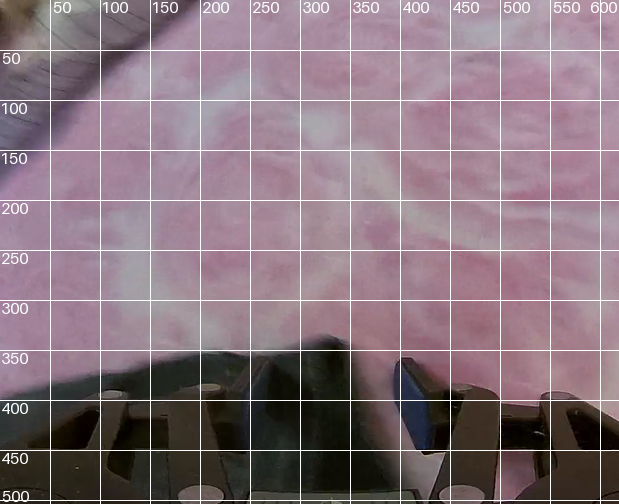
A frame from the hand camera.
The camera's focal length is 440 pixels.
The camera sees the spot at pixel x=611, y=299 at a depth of 11.8 cm.
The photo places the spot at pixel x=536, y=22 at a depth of 18.6 cm.
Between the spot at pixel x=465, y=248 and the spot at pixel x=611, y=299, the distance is 5.7 cm.
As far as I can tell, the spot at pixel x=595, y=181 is 13.8 cm from the camera.
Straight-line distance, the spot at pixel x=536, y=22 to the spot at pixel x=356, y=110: 11.0 cm.
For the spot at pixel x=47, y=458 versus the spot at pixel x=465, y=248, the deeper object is the spot at pixel x=465, y=248.
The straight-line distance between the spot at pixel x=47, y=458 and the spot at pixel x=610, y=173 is 18.7 cm.
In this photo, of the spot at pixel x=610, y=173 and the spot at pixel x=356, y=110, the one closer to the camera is the spot at pixel x=610, y=173.
